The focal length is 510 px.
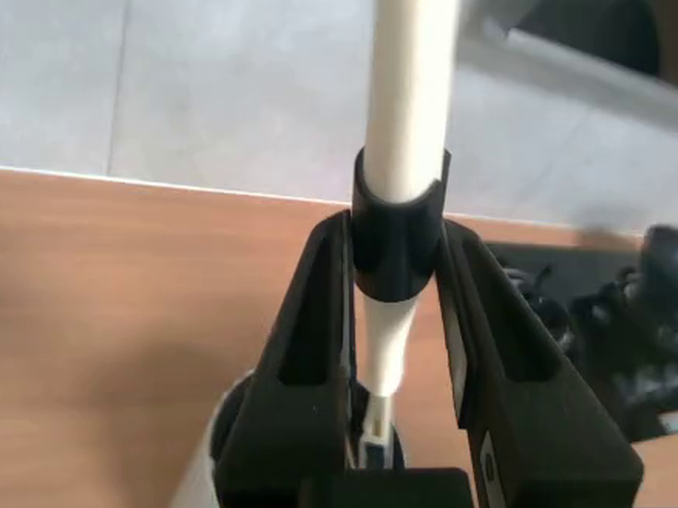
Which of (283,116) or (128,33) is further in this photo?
(283,116)

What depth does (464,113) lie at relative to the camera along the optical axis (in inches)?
32.95

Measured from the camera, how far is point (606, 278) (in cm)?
108.9

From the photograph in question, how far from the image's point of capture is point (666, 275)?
93.4 cm

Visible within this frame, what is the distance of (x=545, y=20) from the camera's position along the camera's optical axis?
623 millimetres

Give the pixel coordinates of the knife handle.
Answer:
(408,98)

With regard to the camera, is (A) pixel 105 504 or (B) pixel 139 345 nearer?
(A) pixel 105 504

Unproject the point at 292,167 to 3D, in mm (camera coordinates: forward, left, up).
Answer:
(838, 78, 144)

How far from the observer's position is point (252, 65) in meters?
0.682

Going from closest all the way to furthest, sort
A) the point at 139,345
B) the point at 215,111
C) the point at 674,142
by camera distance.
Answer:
the point at 139,345
the point at 215,111
the point at 674,142

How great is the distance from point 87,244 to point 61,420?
232 mm

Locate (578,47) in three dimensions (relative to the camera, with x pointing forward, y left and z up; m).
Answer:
(0.670, -0.329, 0.285)

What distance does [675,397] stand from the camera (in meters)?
0.865

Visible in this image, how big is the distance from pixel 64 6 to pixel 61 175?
0.221m

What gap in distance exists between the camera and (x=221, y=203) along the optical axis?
77.3 cm

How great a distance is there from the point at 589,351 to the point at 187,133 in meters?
0.776

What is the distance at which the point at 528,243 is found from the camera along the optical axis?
42.38 inches

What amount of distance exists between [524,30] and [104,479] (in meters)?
0.690
